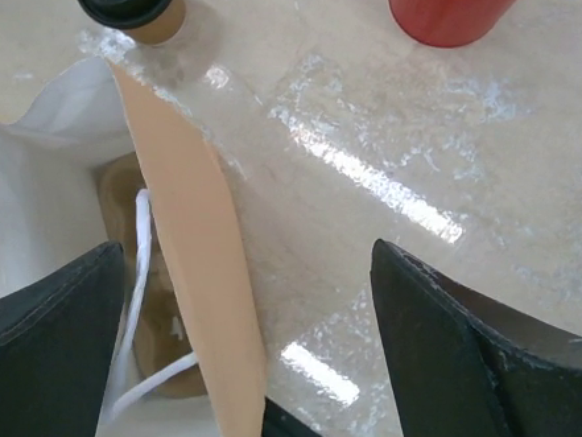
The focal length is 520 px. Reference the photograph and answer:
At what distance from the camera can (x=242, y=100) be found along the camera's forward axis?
49.2 centimetres

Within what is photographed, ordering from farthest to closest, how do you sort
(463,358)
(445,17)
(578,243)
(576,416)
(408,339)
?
(578,243)
(445,17)
(408,339)
(463,358)
(576,416)

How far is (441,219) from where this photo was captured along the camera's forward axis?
18.99 inches

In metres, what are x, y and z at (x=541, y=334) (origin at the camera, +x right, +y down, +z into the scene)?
(0.039, 0.018, 0.084)

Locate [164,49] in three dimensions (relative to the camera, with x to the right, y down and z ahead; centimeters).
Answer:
(-12.5, -16.7, 49.6)

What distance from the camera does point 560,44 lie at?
1.569ft

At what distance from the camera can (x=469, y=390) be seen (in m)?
0.087

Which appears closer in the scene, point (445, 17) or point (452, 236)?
point (445, 17)

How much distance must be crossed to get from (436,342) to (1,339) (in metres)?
0.075

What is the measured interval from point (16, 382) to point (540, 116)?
0.495 m

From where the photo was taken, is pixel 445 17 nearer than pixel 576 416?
No

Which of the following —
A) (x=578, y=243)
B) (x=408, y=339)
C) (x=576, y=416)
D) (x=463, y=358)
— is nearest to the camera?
(x=576, y=416)

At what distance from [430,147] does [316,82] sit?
0.122 metres

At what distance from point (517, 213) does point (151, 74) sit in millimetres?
367

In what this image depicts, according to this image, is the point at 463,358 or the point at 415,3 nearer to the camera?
the point at 463,358

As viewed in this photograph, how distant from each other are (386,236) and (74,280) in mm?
400

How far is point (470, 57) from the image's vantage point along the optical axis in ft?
1.582

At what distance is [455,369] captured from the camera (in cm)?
9.2

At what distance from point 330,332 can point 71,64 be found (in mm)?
365

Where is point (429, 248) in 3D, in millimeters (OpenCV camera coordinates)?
(124, 27, 483)

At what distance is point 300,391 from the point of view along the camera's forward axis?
0.489 m

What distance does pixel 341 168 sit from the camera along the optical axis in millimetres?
487

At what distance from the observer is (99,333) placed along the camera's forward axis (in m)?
0.122
